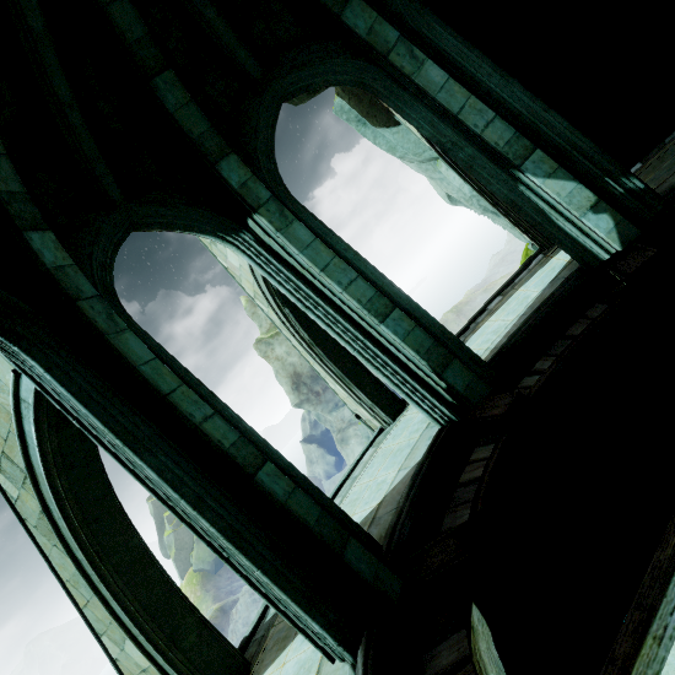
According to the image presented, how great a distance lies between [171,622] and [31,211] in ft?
18.1

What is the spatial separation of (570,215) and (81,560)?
8.50m

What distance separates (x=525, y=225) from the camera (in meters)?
9.41

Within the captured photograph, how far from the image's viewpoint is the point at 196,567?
196 feet

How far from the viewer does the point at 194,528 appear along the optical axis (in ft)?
13.2

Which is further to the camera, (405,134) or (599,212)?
(405,134)

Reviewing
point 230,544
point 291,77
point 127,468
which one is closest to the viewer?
point 230,544

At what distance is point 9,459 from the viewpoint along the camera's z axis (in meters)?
4.83

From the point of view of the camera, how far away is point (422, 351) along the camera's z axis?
611 centimetres

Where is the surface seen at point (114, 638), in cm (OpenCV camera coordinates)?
(-319, 433, 540)

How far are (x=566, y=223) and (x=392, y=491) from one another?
195 inches

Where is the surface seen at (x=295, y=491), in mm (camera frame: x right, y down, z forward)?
(-453, 1657, 4153)

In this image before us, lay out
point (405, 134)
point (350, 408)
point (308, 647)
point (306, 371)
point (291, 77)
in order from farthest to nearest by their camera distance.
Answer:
point (306, 371) > point (350, 408) > point (405, 134) > point (291, 77) > point (308, 647)

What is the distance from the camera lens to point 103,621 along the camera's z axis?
17.5 ft

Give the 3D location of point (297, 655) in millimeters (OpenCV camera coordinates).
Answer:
(-487, 3904, 4696)

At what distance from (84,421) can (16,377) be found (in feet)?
3.16

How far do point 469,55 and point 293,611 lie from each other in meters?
7.65

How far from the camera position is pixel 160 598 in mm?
5299

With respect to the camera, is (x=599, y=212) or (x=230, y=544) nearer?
(x=230, y=544)

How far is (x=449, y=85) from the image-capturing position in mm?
6058

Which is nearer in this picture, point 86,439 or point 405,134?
point 86,439

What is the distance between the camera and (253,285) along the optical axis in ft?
28.2

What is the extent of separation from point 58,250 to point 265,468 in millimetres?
3259
